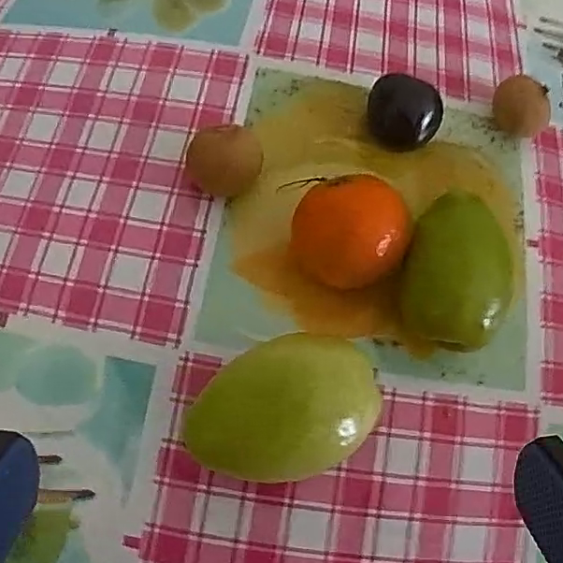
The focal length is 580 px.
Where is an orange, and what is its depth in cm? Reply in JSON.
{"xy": [353, 223], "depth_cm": 16.5}
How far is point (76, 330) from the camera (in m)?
0.177
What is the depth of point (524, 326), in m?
0.189
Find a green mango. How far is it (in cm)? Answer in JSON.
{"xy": [456, 273], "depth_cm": 16.2}
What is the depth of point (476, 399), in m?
0.178
